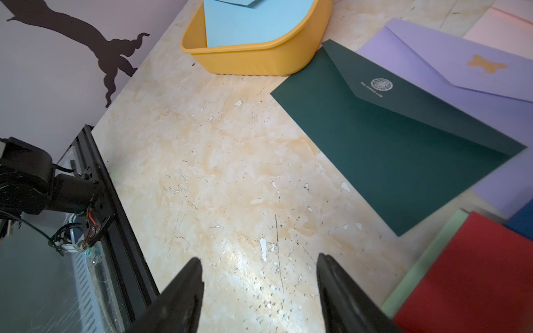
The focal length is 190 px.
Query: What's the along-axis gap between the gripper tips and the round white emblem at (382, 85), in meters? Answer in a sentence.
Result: The axial distance from the jaws to the round white emblem at (382, 85) is 0.15 meters.
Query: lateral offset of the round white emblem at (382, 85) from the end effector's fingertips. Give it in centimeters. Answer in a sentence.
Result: To line the gripper up with the round white emblem at (382, 85), it needs to move 13 centimeters right.
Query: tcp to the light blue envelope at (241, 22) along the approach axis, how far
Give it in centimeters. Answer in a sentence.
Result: The forward distance from the fingertips along the gripper's pointing direction to the light blue envelope at (241, 22) is 31 centimeters.
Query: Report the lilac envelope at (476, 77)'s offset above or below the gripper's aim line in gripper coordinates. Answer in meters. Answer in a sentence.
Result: The gripper's vertical error to the lilac envelope at (476, 77), expressed in its own frame, is 0.07 meters up.
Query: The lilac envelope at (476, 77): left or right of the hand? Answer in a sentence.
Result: To line up with the lilac envelope at (476, 77), the gripper must shift right.
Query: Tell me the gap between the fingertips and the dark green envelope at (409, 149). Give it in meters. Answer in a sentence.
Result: The dark green envelope at (409, 149) lies roughly 0.17 meters from the fingertips.
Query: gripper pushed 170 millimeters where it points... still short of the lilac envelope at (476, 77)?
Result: no
